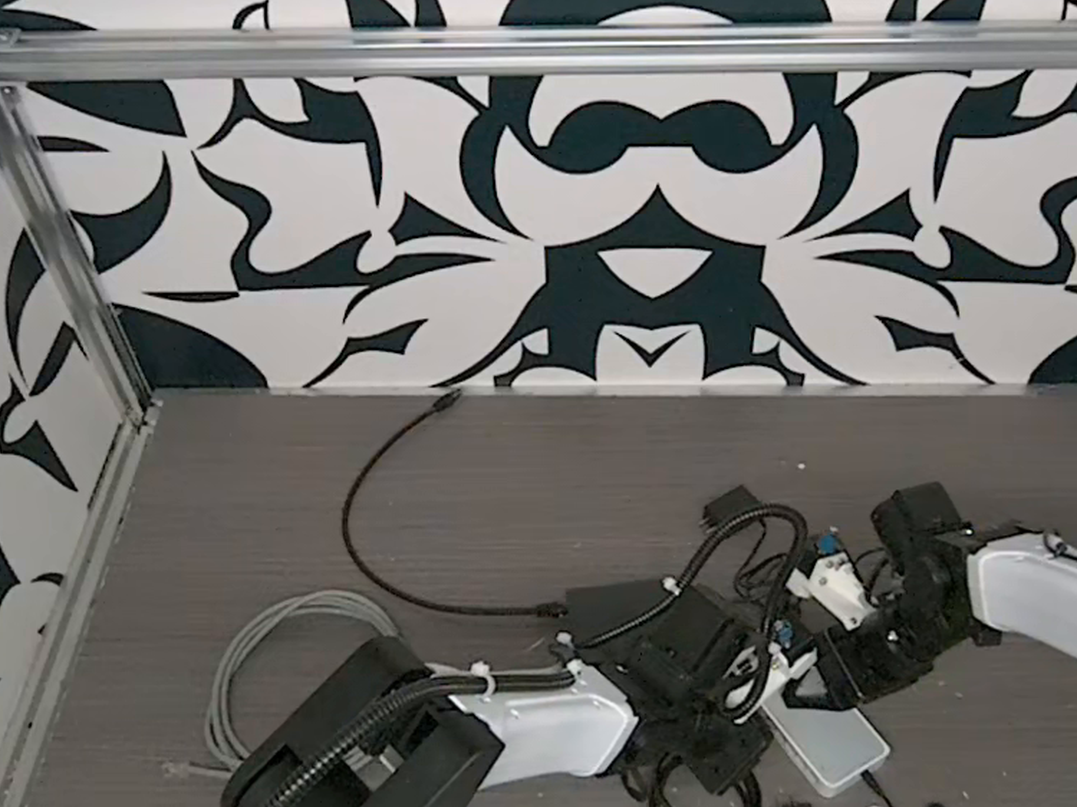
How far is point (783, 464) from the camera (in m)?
1.189
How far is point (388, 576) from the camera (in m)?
1.091
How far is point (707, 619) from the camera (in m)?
0.776
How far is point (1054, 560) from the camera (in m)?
0.689
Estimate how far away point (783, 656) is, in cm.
86.0
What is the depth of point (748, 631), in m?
0.791
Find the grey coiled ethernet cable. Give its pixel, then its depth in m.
(246, 636), 1.016 m
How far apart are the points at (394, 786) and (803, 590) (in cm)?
50.9
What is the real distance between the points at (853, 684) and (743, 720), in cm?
10.0
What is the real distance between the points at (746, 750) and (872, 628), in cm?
14.3
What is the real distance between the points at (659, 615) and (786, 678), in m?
0.148
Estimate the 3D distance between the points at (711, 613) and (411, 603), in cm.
37.4
